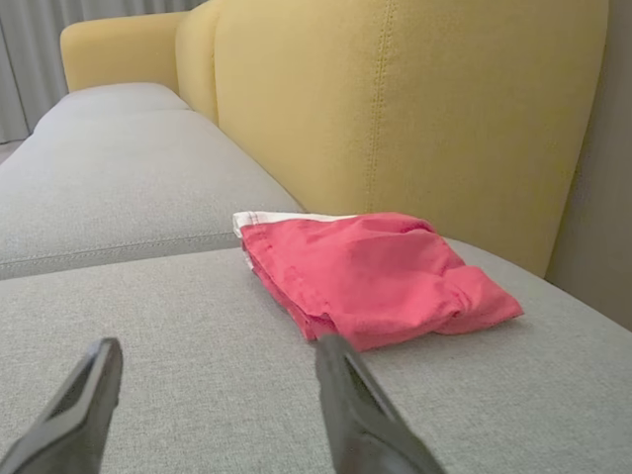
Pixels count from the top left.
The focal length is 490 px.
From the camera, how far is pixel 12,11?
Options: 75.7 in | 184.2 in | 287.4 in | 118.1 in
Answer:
118.1 in
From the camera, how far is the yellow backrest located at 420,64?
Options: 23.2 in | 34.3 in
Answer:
23.2 in
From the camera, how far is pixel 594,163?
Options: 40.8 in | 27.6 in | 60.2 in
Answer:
27.6 in
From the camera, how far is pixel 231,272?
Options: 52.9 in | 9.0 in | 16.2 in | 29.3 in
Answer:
16.2 in
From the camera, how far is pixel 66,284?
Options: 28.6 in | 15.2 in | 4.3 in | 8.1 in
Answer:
15.2 in
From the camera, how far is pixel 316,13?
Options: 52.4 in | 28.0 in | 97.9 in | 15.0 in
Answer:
28.0 in
